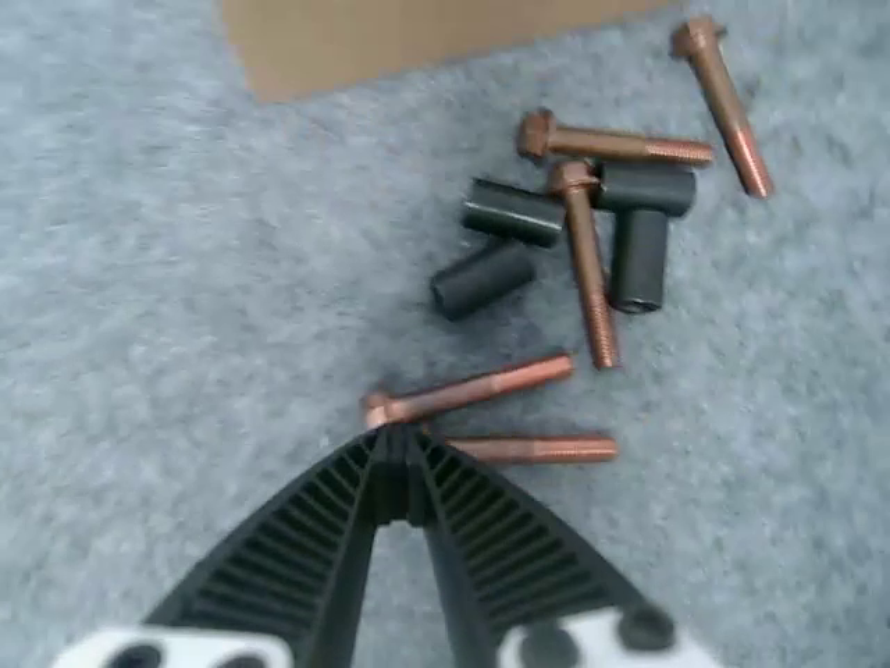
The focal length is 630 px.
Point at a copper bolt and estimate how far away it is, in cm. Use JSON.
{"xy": [573, 180], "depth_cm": 22.3}
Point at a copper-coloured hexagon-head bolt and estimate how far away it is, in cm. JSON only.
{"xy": [543, 135], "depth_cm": 22.6}
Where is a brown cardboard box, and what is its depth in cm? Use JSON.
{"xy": [301, 48], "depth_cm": 21.3}
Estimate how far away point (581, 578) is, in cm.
8.6
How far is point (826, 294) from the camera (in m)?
0.238
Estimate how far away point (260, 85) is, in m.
0.227
